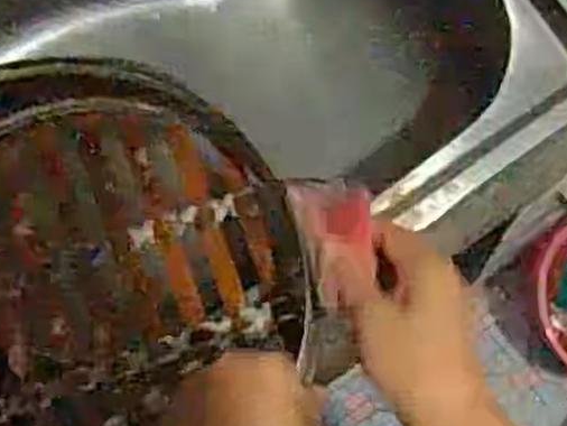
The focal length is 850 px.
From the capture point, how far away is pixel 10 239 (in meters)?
0.58

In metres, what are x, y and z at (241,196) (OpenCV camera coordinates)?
(-0.025, -0.009, 0.575)

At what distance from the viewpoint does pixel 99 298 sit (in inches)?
22.83

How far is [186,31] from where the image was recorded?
0.82 m

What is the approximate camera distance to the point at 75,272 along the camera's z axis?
583 millimetres

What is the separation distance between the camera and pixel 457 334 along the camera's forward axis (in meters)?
0.44

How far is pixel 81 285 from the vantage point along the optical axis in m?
0.58

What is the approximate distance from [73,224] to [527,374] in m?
0.92

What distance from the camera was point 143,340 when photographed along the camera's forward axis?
1.879 feet

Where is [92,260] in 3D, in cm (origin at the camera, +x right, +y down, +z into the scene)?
(-12.0, 3.3, 58.0)

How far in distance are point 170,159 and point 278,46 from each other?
0.28 meters

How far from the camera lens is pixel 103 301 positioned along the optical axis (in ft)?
1.90

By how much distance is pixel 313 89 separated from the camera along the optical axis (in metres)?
0.83

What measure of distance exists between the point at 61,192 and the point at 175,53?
27.8 cm

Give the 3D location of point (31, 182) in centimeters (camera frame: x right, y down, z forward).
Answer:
(-15.6, -1.7, 58.5)
